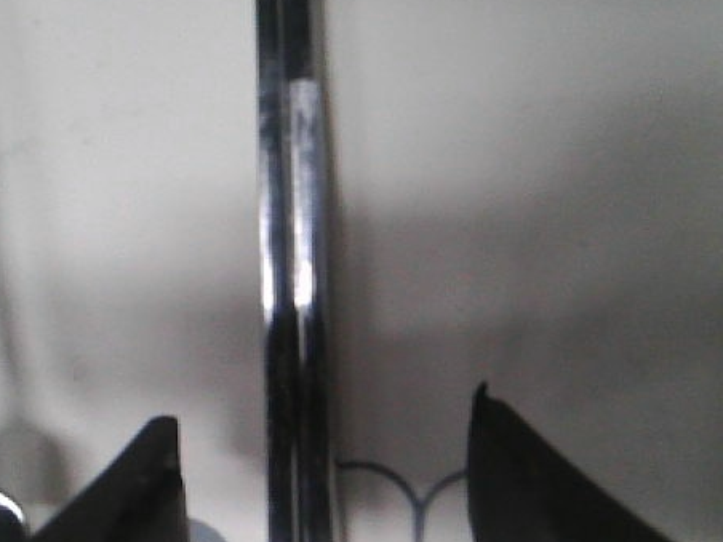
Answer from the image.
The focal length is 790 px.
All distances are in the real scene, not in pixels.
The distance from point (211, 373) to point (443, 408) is 0.041 meters.
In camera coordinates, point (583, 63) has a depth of 0.122 meters.
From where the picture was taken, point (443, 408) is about 0.137 meters away.
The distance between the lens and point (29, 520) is 0.148 meters.
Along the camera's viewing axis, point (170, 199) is 0.132 meters out.
